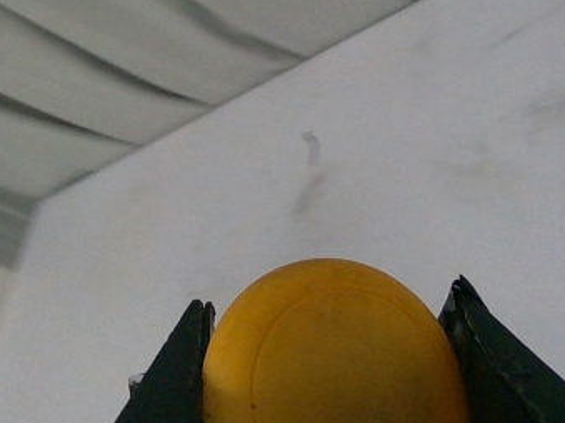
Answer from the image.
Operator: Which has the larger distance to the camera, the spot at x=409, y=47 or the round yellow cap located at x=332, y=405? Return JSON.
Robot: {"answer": "spot at x=409, y=47"}
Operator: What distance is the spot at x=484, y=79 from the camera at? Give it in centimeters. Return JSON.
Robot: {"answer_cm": 38.5}
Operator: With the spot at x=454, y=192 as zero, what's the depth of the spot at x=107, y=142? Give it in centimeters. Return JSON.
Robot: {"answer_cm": 30.2}
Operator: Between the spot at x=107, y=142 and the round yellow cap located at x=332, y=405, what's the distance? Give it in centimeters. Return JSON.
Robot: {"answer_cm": 62.8}
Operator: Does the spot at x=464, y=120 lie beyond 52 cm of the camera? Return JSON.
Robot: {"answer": false}
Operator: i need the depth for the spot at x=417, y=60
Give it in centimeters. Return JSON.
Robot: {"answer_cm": 43.2}
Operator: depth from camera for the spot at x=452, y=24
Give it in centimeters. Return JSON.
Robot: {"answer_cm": 42.0}
